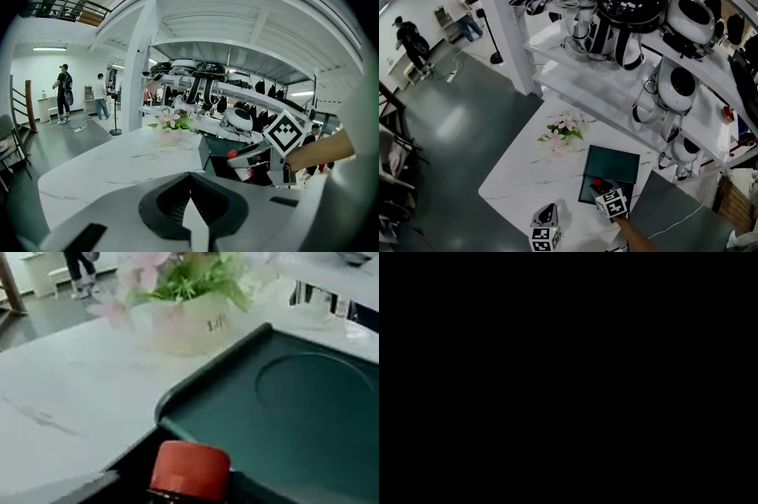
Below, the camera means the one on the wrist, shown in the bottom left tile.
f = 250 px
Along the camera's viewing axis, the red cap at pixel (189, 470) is 88 mm out.
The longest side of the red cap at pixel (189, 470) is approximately 30 mm.
